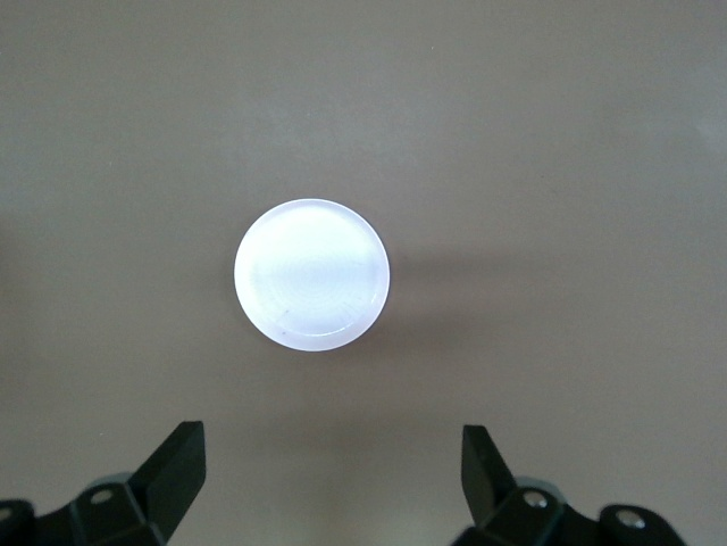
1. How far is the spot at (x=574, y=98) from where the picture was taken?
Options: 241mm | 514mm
514mm
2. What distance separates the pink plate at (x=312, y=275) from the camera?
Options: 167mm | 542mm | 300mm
542mm
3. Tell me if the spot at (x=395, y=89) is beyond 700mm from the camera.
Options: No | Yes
No
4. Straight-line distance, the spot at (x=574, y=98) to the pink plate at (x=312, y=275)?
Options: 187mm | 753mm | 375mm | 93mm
375mm
